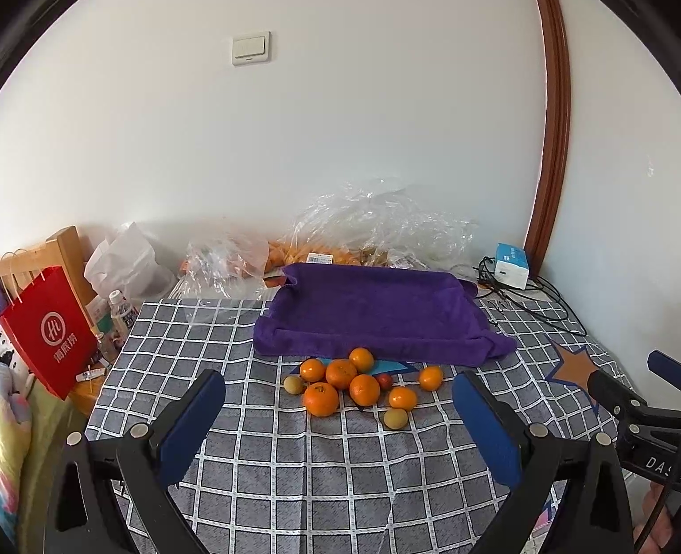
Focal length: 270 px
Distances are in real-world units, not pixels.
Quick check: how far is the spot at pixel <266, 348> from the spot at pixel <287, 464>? approx. 7 inches
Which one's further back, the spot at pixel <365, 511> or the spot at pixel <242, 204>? the spot at pixel <242, 204>
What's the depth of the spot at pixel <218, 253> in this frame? approx. 20 inches
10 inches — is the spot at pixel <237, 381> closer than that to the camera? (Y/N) N
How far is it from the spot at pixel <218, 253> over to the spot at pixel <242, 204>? approx. 7 inches
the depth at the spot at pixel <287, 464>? approx. 9 inches
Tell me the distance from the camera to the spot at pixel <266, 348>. approx. 15 inches
